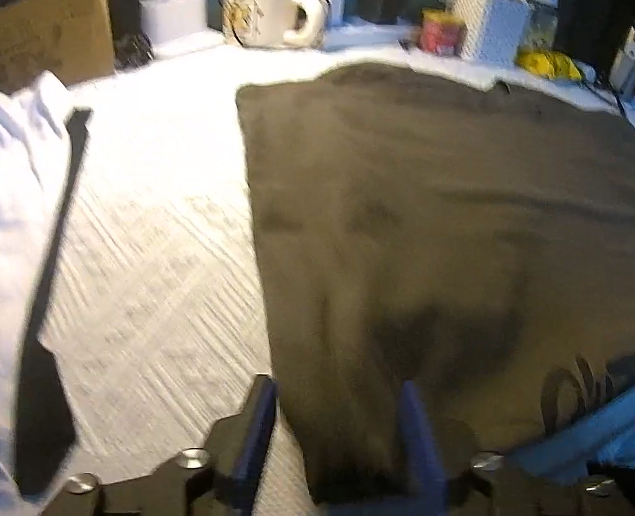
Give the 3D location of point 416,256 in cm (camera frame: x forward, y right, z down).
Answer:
(19.6, 5.1, -0.1)

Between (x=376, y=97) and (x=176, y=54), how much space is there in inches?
9.74

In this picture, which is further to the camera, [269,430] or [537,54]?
[537,54]

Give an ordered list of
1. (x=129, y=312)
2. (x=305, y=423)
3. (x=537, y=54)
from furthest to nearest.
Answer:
(x=537, y=54)
(x=129, y=312)
(x=305, y=423)

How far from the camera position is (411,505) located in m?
0.12

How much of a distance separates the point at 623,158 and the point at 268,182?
1.216 feet

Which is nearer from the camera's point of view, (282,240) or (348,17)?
(282,240)

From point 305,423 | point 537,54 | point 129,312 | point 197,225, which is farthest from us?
point 537,54

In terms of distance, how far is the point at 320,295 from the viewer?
174 mm

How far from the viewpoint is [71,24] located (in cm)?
27.2

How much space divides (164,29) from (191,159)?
27.5 centimetres

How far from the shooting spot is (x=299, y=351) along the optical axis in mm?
158

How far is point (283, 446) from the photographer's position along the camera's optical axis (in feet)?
0.44

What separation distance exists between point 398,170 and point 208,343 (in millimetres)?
162

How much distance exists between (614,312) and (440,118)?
0.21 meters

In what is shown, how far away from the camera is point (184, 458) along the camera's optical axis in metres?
0.07

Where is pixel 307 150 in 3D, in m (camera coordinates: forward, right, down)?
(0.241, -0.007, -0.068)

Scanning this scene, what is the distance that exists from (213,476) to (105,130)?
294 mm

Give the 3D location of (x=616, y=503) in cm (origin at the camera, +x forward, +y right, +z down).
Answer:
(4.9, 6.1, 4.9)

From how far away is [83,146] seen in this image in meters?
0.26

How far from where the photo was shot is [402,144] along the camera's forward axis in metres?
0.27

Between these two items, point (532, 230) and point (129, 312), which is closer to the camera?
point (129, 312)

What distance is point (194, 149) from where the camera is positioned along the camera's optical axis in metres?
0.26
